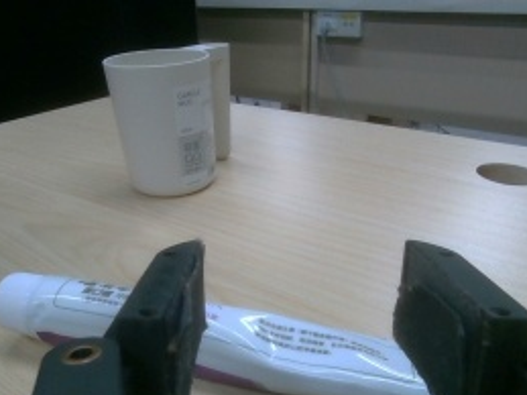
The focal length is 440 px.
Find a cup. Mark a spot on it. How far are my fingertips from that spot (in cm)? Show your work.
Where the fingertips would meet: pixel (296, 270), depth ≈ 11.2 cm
Cup: pixel (159, 78), depth ≈ 29.1 cm
Ahead = object depth - fingertip depth = 29.1 - 11.2 = 17.9 cm
Right of the fingertips ≈ -7.6 cm
Down from the fingertips ≈ -11.6 cm
Straight-line distance = sqrt(ahead^2 + right^2 + down^2) = sqrt(17.9^2 + (-7.6)^2 + (-11.6)^2) = 22.6 cm
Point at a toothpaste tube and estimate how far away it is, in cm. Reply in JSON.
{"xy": [267, 351], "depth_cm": 17.1}
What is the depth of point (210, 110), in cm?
32.9
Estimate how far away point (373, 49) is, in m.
1.55
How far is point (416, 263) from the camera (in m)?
0.10
